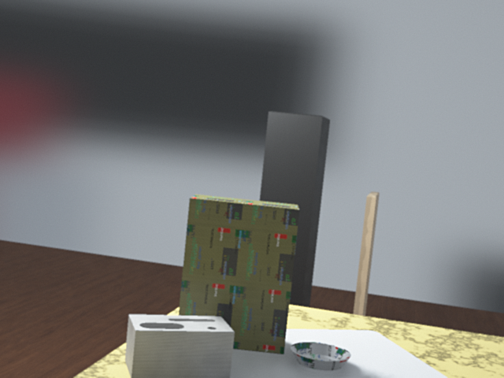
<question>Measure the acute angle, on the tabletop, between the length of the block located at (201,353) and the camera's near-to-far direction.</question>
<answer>73°</answer>
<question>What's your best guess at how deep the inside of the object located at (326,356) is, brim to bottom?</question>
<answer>14mm</answer>
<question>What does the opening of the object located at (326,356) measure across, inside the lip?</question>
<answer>76mm</answer>
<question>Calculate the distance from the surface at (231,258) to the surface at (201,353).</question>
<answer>165mm</answer>
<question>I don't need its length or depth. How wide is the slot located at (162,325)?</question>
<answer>26mm</answer>
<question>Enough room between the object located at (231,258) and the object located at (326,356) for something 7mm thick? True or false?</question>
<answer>true</answer>
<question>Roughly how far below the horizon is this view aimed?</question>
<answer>4°</answer>
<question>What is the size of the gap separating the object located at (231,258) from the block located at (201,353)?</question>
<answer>57mm</answer>
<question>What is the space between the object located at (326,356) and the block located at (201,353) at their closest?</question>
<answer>102mm</answer>
